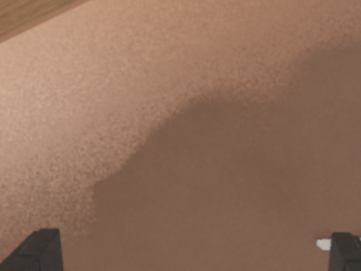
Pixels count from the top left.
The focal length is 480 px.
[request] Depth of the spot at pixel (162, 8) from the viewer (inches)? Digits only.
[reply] 7.2
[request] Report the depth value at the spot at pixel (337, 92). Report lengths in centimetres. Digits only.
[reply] 18.5
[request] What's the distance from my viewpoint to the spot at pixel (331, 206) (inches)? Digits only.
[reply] 7.8
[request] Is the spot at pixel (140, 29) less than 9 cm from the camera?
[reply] no
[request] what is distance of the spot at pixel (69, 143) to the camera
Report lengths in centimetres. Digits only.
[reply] 20.0
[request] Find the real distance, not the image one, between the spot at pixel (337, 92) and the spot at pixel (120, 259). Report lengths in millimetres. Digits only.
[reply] 117
